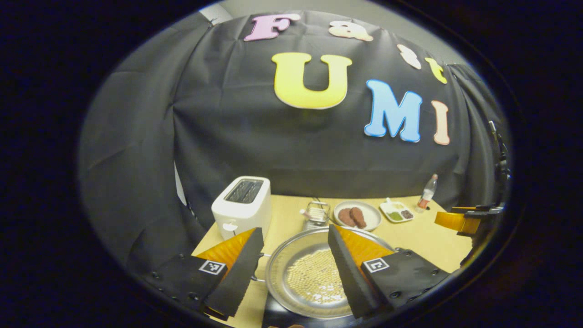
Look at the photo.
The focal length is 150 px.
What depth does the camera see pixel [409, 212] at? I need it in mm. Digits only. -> 509
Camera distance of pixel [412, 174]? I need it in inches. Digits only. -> 24.3
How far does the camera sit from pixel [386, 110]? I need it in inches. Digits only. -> 20.7
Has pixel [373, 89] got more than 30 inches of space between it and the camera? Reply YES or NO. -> NO.
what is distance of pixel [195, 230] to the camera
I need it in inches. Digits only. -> 25.9
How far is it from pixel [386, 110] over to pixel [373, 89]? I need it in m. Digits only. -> 0.124
